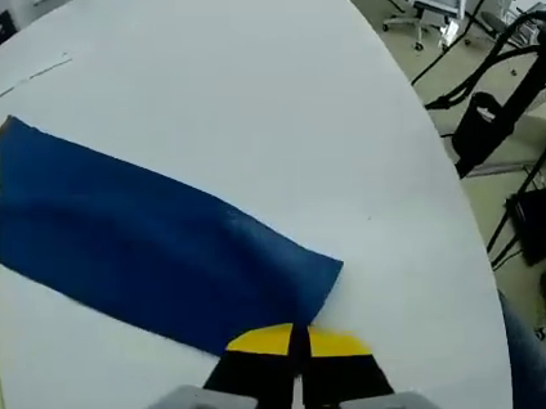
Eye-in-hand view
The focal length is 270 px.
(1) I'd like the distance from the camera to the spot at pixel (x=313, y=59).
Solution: Maybe 22.0 cm.
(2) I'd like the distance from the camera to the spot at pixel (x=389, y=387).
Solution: Maybe 6.1 cm.
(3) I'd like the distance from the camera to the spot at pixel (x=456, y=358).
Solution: Maybe 11.7 cm.
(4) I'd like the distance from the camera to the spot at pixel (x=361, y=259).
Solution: Maybe 14.7 cm.
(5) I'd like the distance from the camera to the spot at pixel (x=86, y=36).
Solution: Maybe 27.7 cm.
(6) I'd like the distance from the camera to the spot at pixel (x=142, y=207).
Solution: Maybe 14.8 cm.
